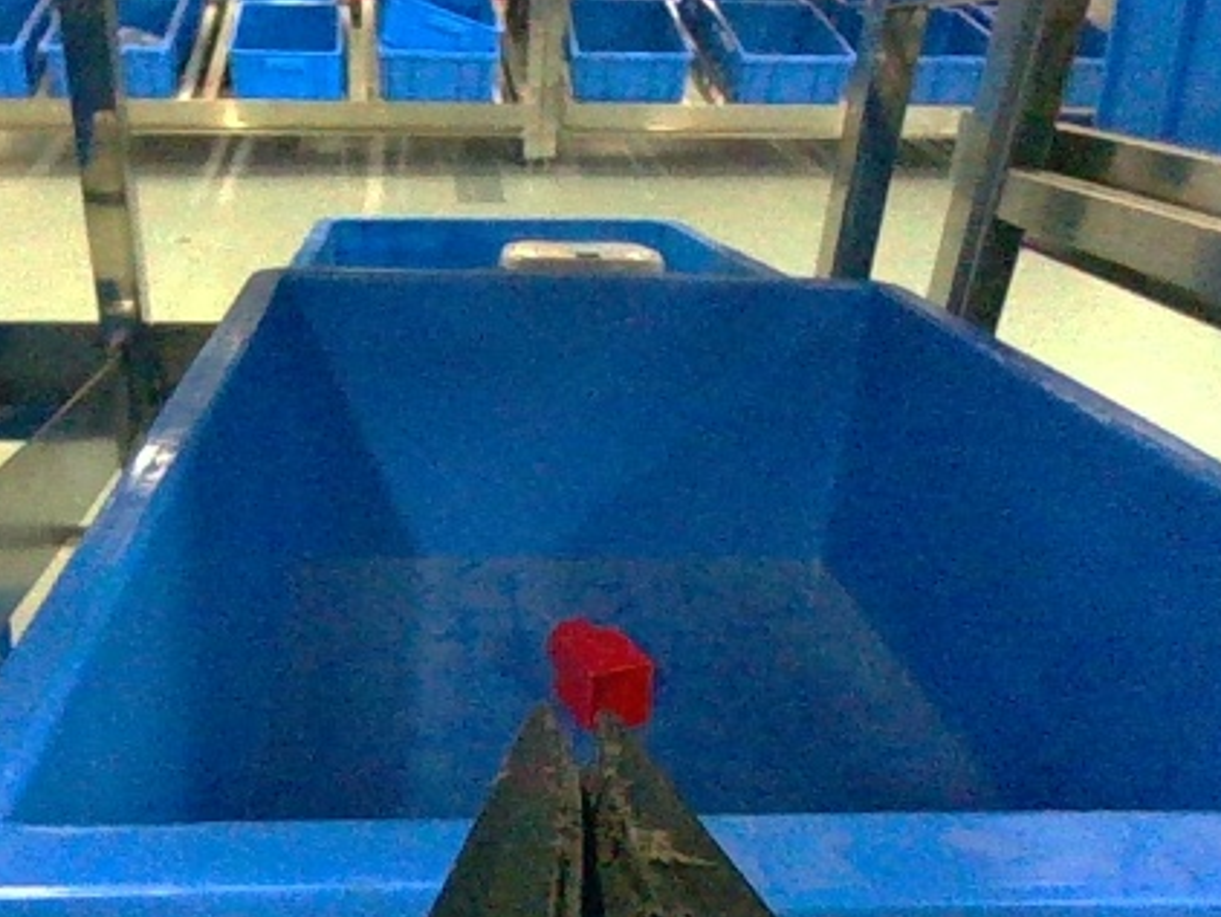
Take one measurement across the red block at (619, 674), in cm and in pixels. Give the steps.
True span ≈ 4.9 cm
Edge pixels: (554, 674), (655, 674)
Apparent span = 655 − 554 = 101 px
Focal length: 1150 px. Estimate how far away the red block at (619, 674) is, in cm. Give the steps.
Distance from the camera = focal length × true span ÷ apparent span = 1150 × 4.9 ÷ 101 = 55.8 cm
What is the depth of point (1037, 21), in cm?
88.1
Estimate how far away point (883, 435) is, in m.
0.612
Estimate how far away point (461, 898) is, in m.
0.075
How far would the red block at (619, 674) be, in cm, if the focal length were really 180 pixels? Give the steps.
Distance from the camera = focal length × true span ÷ apparent span = 180 × 4.9 ÷ 101 = 8.7 cm
